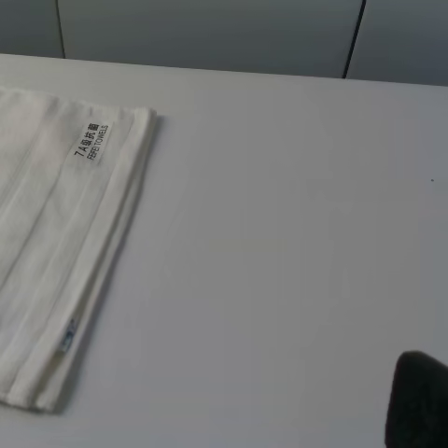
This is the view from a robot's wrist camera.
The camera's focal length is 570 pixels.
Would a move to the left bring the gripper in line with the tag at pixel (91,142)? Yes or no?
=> yes
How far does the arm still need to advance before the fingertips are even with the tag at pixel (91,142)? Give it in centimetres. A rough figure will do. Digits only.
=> 44
